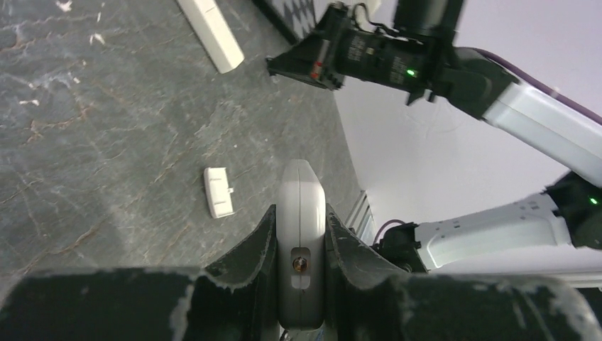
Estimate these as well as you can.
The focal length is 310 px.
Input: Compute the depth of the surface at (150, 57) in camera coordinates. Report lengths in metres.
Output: 0.262 meters
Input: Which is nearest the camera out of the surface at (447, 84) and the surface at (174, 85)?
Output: the surface at (174, 85)
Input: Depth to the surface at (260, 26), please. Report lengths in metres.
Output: 0.464 meters
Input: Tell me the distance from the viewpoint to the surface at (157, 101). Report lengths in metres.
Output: 0.260 meters
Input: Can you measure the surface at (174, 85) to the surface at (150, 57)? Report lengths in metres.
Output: 0.029 meters
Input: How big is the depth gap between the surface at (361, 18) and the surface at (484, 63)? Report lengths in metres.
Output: 0.063 meters
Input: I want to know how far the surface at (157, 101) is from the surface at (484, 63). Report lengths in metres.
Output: 0.335 meters
